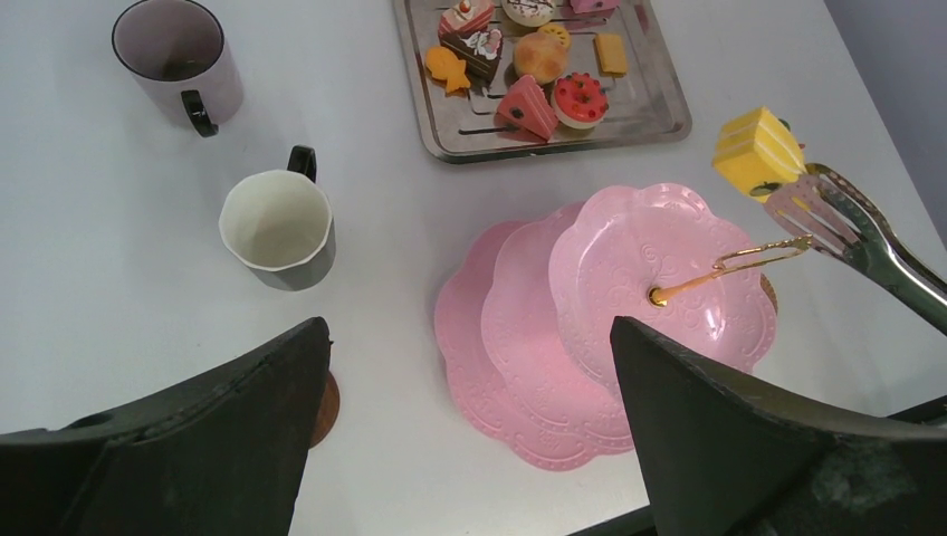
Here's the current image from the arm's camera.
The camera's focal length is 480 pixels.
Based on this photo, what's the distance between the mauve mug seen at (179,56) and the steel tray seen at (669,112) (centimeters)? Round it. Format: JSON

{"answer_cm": 57}

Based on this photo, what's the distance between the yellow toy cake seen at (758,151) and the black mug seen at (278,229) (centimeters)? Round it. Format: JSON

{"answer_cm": 39}

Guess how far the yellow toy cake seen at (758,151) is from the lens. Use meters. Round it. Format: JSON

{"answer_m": 0.26}

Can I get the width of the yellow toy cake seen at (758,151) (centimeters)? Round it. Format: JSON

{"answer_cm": 4}

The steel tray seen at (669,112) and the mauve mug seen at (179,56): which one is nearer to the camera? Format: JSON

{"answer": "mauve mug"}

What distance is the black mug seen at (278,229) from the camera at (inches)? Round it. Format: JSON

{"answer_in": 18}

